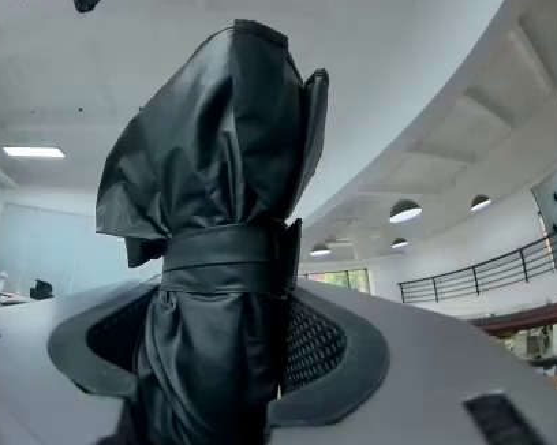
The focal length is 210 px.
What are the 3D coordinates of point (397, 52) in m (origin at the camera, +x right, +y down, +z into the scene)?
(0.887, -1.057, 1.059)

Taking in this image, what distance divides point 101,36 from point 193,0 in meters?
1.091

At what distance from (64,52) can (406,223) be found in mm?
9038

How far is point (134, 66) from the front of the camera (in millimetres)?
1500

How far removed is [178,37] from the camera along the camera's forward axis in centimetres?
134.9

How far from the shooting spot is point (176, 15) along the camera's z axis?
1139 mm

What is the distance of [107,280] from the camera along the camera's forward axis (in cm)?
238.3

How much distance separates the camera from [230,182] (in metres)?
0.096

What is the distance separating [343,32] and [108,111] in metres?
3.152

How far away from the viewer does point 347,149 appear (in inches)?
70.07

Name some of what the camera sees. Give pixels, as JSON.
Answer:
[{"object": "umbrella", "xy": [213, 272]}]

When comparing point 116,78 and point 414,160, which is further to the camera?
point 414,160

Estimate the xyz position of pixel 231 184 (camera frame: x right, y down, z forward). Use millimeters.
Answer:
(-22, -18, 97)

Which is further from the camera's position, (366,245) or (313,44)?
(366,245)

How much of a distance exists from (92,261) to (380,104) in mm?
3896

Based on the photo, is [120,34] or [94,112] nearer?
[120,34]

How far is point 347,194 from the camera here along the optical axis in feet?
6.644

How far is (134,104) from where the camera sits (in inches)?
78.53
